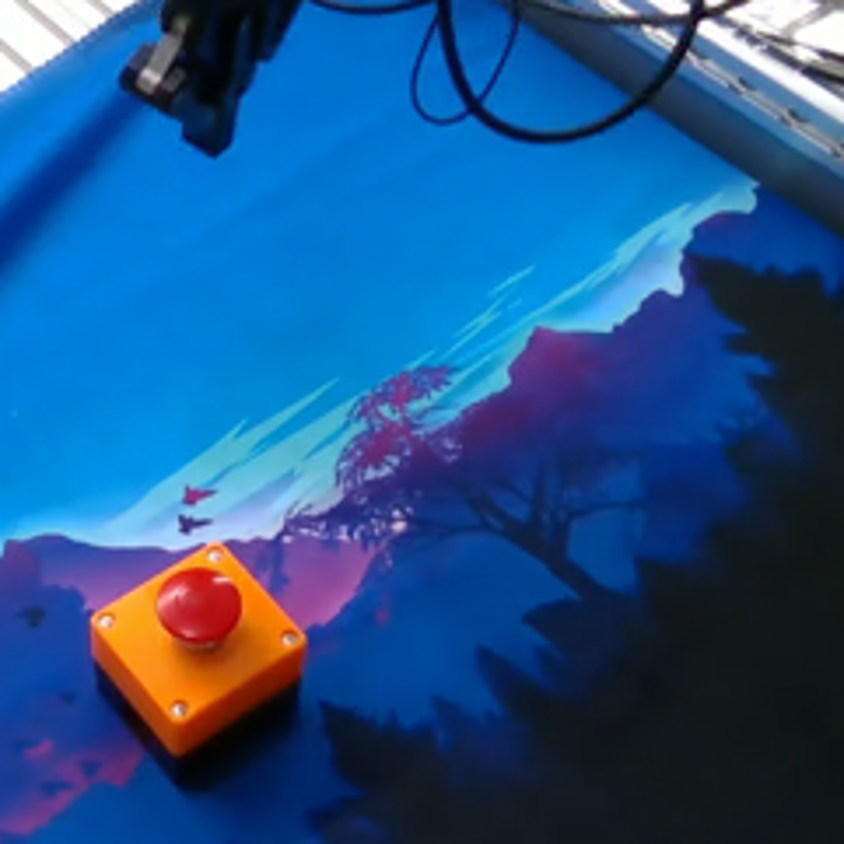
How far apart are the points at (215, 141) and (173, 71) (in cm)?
8.6
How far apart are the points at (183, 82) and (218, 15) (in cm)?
3.1
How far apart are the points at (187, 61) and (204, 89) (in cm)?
1.5
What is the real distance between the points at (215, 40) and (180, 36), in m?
0.022
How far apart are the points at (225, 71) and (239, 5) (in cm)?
3.8
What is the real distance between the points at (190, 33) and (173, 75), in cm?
2.3
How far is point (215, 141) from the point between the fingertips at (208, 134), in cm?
1.4
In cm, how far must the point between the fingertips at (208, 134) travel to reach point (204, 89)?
5.6
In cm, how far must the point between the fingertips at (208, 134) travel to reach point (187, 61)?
6.1
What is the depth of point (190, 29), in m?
0.674
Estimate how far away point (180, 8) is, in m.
0.676
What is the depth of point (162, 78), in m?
0.683
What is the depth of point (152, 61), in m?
0.683
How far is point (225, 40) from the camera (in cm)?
70.1
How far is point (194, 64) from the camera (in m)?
0.743
